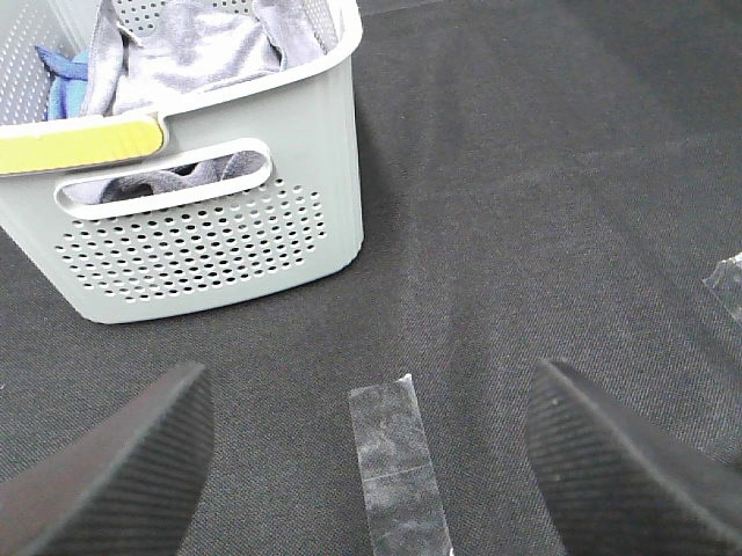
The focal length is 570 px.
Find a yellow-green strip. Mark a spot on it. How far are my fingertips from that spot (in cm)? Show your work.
Where the fingertips would meet: pixel (368, 402), depth ~ 12.1 cm
Yellow-green strip: pixel (81, 145), depth ~ 29.2 cm
Forward = object depth - fingertip depth = 29.2 - 12.1 = 17.1 cm
Right of the fingertips ~ -14.5 cm
Down from the fingertips ~ -8.6 cm
Total distance = sqrt(forward**2 + right**2 + down**2) = sqrt(17.1**2 + (-14.5)**2 + (-8.6)**2) = 24.0 cm
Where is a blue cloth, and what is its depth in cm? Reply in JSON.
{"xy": [64, 70], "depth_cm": 51.2}
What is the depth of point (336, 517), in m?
0.341
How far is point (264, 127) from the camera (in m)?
0.320
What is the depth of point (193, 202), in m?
0.348
